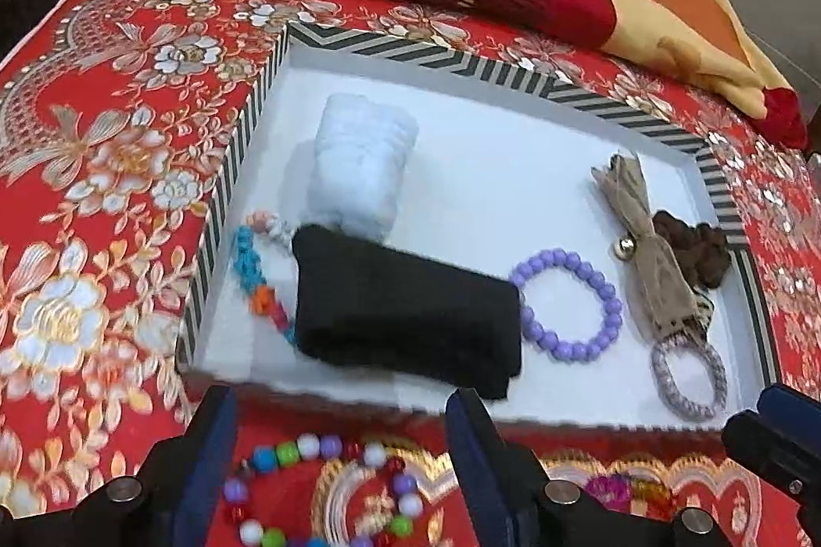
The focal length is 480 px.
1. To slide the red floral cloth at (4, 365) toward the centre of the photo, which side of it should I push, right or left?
left
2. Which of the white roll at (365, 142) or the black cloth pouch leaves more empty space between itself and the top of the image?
the black cloth pouch
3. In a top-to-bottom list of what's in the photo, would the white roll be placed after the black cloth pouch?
no
